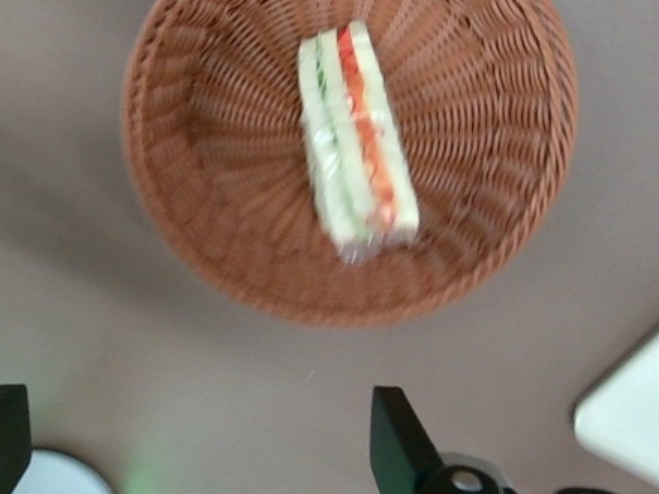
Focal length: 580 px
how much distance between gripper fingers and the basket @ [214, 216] I'd put it at 29.3 cm.
